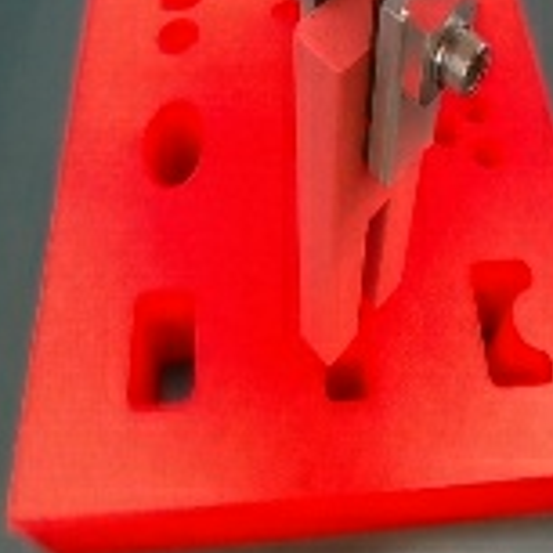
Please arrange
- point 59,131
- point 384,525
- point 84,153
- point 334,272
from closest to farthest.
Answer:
point 334,272 < point 384,525 < point 84,153 < point 59,131

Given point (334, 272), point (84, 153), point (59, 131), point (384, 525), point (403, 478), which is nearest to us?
point (334, 272)

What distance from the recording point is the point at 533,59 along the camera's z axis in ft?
0.908

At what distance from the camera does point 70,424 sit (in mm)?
212

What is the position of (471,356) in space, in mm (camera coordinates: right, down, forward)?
(76, 23, 217)

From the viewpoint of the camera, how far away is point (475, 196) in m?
0.245

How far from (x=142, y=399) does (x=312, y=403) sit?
0.235ft

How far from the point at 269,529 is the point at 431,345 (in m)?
0.083

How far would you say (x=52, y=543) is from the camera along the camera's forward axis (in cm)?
22.3

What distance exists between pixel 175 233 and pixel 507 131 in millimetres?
157

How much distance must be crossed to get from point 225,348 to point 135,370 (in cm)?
3.7

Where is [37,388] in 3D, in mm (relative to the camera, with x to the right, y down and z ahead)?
(-87, 30, 217)

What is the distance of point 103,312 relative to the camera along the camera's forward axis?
22.8cm

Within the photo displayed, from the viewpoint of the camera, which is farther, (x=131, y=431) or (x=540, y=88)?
(x=540, y=88)

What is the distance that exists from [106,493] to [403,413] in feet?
0.348

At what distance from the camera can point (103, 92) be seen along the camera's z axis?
0.894 ft

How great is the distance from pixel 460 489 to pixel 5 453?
19.3 cm

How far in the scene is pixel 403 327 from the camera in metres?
0.222

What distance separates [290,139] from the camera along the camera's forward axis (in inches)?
10.10

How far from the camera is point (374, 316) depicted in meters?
0.224

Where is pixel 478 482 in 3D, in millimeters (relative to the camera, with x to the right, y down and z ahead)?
(72, 55, 200)

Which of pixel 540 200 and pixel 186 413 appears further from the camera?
pixel 540 200

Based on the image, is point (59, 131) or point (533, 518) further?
point (59, 131)
